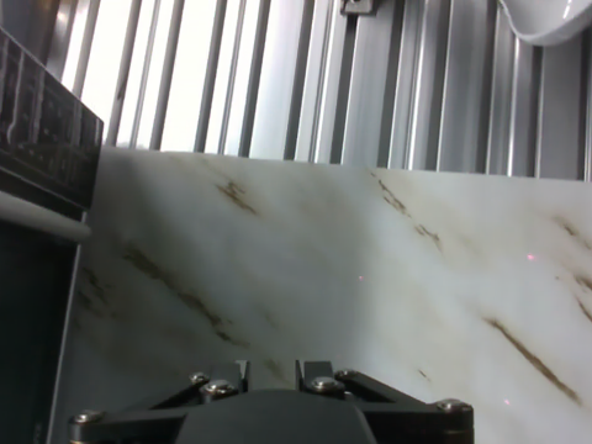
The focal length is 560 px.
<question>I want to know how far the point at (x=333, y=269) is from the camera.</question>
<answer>About 0.465m</answer>
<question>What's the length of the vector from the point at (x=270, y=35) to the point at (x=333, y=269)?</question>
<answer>About 0.222m</answer>
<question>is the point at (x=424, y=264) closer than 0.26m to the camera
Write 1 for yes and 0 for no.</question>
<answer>0</answer>
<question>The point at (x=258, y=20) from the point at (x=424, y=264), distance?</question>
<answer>About 0.266m</answer>
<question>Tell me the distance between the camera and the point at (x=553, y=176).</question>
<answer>About 0.471m</answer>
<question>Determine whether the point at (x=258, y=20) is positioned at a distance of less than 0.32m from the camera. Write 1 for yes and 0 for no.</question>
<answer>0</answer>
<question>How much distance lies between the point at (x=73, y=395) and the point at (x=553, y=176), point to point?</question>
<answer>About 0.436m</answer>
